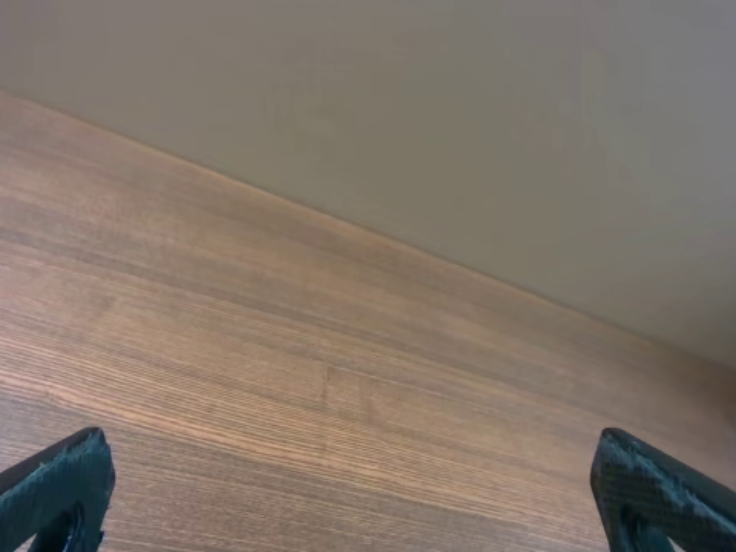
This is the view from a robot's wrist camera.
Check the photo: how much farther is point (x=525, y=206) than point (x=209, y=89), in cm? No need to be exact.
9 cm
How far into the scene is point (x=542, y=502), counting from the camera, in cm? No need to be exact.
37 cm
I'd like the distance from the camera to point (x=641, y=335). In cm, please. No need to be exact.
75 cm
From point (x=525, y=206), how far is point (x=307, y=172), in cm? No need to be exact.
27 cm
Point (x=3, y=451) closer than point (x=522, y=48)?
Yes
What's the distance between point (x=209, y=89) and point (x=3, y=451), in cm? No need to be exact.
41 cm
At what distance from the camera does point (x=307, y=172) appear, in cm? No need to be exact.
58 cm
Measure how far point (x=641, y=335) and point (x=522, y=48) are from each other. In cm, please. No need to be exact.
47 cm
